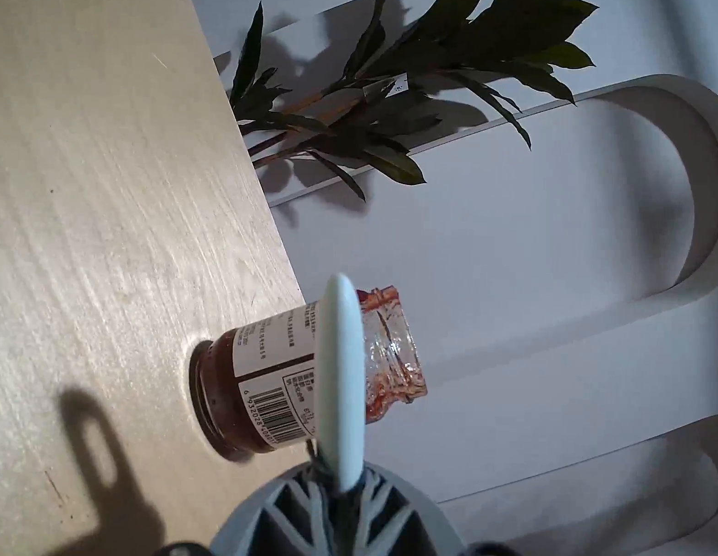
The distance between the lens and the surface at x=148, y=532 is 0.12 m.
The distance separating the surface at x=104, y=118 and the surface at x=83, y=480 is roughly 0.15 m.
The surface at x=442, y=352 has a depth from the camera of 1.77 m.
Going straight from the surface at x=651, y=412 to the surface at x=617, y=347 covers 0.32 m.
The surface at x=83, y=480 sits 0.11 m from the camera.
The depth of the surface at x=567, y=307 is 1.73 m.
